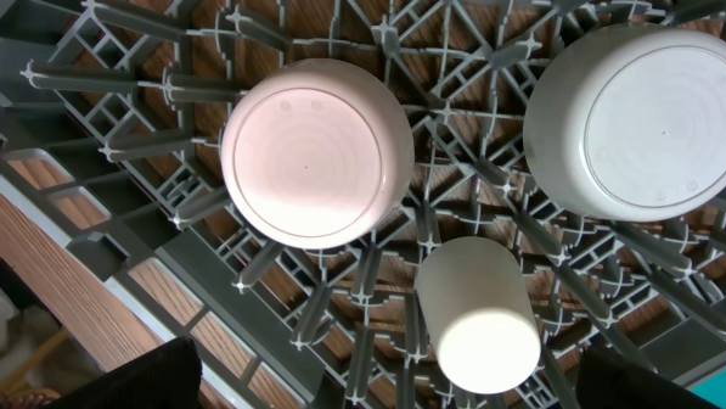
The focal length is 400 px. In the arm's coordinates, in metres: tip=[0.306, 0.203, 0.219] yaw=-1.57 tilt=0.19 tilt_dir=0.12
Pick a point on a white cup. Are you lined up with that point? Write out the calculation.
White cup: at (474, 300)
Going straight down, the gripper lands at: (394, 213)
Error right in the picture ≈ 0.045 m
Error up in the picture ≈ -0.041 m
Picture right, in the arm's axes = (cos(yaw), sin(yaw)) = (cos(-1.57), sin(-1.57)) = (0.001, -1.000)
Picture up, in the arm's axes = (-sin(yaw), cos(yaw)) = (1.000, 0.001)
Move = error right * picture right + error up * picture up = 0.045 * (0.001, -1.000) + (-0.041) * (1.000, 0.001) = (-0.041, -0.045) m
Goal = tip + move = (0.306, 0.203) + (-0.041, -0.045) = (0.265, 0.158) m
Distance to move = sqrt((-0.041)^2 + (-0.045)^2) = 0.061 m
Lined up (within 0.02 m)? 0.061 >= 0.02, so no
